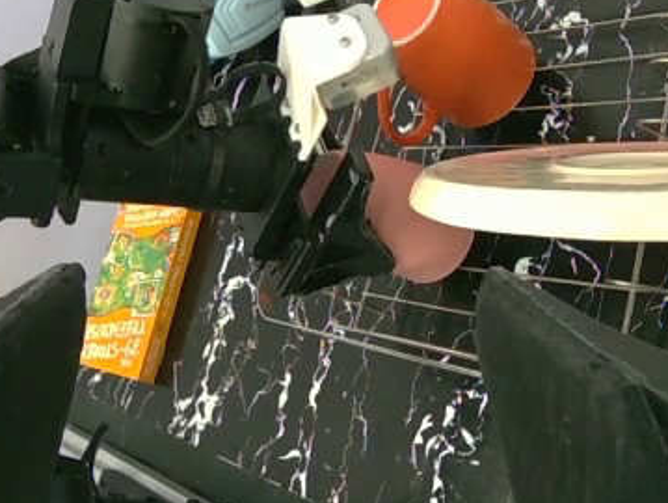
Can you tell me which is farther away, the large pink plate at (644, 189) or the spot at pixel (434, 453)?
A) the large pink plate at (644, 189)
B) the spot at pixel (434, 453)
B)
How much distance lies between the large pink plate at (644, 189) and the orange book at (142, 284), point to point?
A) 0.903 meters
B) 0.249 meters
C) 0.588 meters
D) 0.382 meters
C)
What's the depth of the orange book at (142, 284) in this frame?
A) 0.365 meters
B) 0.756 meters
B)
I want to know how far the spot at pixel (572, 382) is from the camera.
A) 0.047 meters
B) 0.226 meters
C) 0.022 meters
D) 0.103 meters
D)
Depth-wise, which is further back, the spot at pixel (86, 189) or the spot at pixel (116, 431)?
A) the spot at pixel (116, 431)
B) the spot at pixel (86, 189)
A)
